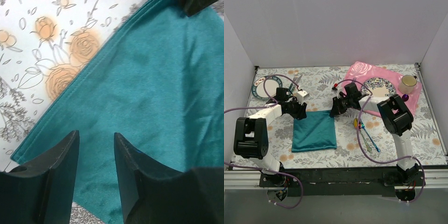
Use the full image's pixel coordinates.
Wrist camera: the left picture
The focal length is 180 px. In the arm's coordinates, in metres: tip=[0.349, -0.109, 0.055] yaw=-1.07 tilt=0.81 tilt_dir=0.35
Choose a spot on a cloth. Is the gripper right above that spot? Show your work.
Cloth: at (162, 88)
Going straight down, the gripper lands at: (91, 128)
Gap right in the image ≈ 0.073 m
Gap up in the image ≈ 0.041 m
Image right, in the arm's axes = (cos(yaw), sin(yaw)) = (cos(-1.07), sin(-1.07)) = (0.480, -0.877)
Image up, in the arm's axes = (-sin(yaw), cos(yaw)) = (0.877, 0.480)
Move = gap right × image right + gap up × image up = 0.073 × (0.480, -0.877) + 0.041 × (0.877, 0.480) = (0.071, -0.044) m
Target = tip + move = (0.349, -0.109) + (0.071, -0.044) = (0.420, -0.153) m
Distance to move = √(0.071² + (-0.044)²) = 0.084 m
Lined up (within 0.02 m)? 0.084 ≥ 0.02, so no
